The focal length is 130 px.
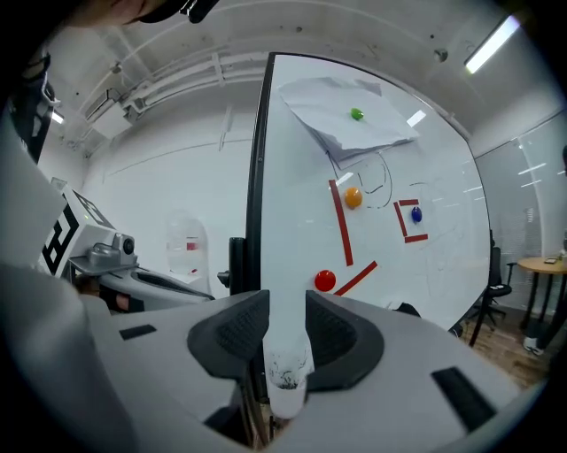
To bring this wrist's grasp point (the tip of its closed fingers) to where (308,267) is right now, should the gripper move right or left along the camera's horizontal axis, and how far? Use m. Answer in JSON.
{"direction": "right", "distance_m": 0.039}

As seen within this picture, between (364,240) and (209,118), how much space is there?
205.5 cm

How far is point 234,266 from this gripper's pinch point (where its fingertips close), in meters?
0.076

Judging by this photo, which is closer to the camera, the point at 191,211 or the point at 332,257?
the point at 332,257

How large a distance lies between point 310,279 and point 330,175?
0.156 metres

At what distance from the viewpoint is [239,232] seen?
43.72 inches

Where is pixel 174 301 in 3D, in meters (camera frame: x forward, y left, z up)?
(0.078, 0.088, -0.061)

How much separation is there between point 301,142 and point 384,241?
0.213 meters

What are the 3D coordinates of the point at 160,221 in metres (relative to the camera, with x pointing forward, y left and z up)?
(1.082, 1.281, 0.032)

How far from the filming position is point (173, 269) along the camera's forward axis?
2.826 feet

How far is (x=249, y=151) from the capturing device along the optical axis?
1.225 m

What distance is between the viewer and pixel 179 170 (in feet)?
3.859

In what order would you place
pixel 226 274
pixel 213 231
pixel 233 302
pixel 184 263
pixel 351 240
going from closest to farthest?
pixel 233 302 < pixel 226 274 < pixel 351 240 < pixel 184 263 < pixel 213 231

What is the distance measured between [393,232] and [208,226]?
1263 millimetres

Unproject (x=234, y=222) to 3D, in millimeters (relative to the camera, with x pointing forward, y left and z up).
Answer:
(1121, 442, 20)

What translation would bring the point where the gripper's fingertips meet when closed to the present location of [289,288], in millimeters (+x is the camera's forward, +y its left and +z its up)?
(63, -13, -34)

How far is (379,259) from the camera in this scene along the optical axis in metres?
0.183

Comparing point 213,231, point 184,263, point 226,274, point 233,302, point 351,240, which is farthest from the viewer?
point 213,231

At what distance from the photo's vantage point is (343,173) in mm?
195

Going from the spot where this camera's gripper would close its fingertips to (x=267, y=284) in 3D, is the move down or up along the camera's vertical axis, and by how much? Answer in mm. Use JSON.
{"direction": "down", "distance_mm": 27}

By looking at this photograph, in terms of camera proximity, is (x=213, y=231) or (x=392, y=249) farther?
(x=213, y=231)

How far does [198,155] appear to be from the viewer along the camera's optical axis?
120.8 cm

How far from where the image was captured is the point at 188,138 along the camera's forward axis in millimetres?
1238

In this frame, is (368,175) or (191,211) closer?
(368,175)

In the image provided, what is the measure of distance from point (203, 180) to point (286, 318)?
4.620 feet

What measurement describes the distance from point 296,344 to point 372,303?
13.6 centimetres

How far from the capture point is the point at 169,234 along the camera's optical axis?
84.9cm
